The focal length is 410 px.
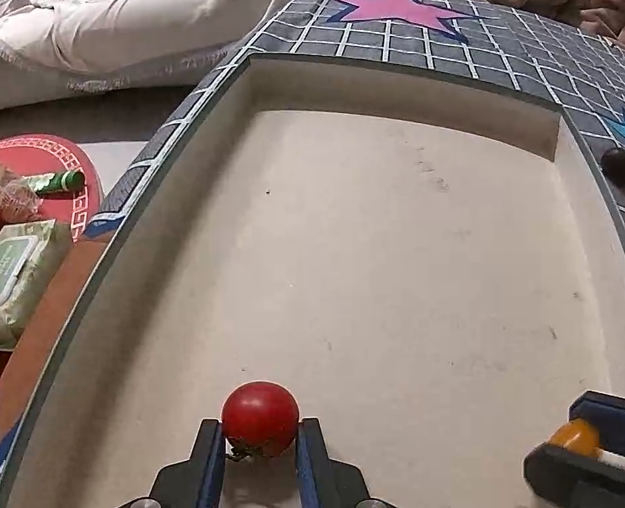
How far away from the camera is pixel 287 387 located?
0.137 m

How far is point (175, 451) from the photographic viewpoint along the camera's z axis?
12.0 cm

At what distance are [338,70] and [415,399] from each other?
0.674ft

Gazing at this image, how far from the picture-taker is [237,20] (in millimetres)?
928

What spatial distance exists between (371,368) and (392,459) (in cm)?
3.4

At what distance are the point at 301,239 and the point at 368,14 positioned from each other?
36.9 cm

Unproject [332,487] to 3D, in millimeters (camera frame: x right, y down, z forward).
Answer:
(6, 52, 82)

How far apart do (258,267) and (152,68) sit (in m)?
1.167

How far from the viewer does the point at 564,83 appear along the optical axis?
33.5 cm

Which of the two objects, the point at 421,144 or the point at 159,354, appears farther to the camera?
the point at 421,144

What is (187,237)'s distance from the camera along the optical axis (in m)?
0.180

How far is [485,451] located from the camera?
121 millimetres

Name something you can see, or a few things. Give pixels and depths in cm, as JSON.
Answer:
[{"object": "red cherry tomato", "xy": [260, 419], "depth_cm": 10.7}, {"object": "white tray", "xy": [392, 245], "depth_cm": 18.1}]

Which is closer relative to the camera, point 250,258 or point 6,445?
point 6,445

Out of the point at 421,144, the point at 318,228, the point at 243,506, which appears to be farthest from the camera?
the point at 421,144

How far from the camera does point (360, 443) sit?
0.124 meters

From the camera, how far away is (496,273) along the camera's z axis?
0.565 feet

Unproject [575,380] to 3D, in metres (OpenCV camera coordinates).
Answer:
(0.110, 0.046, 0.138)
